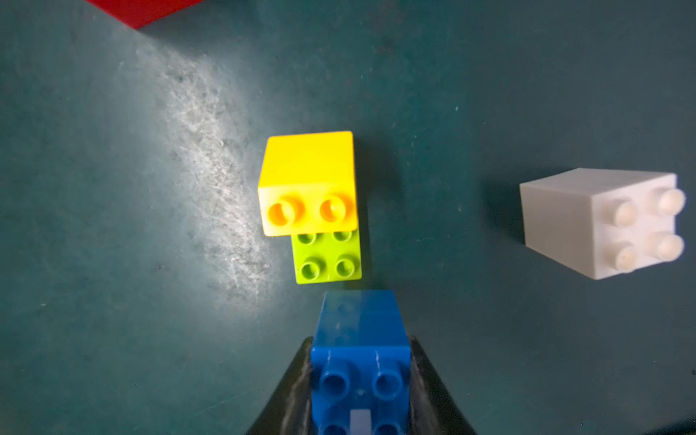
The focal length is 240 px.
> In this picture, how far from the camera is the surface at (81,71)?
About 108 mm from the camera.
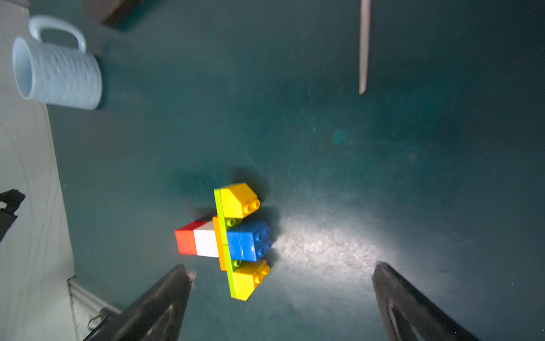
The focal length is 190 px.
> In this picture, how far from the camera is the surface at (302,71)?
About 200 mm from the camera.
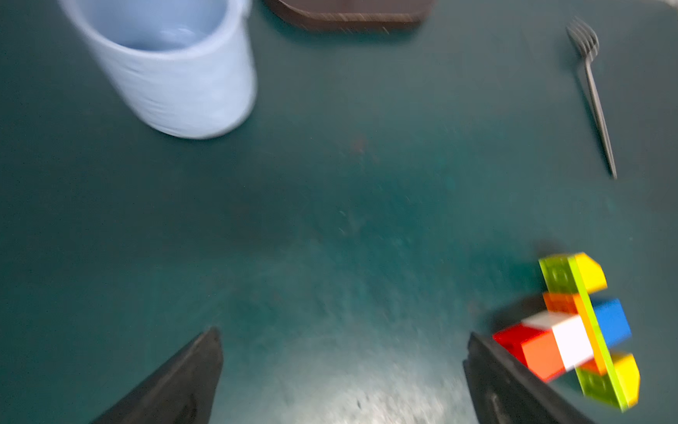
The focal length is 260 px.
> In this picture, how far from the camera is the surface at (54,53)?
About 207 mm from the camera.
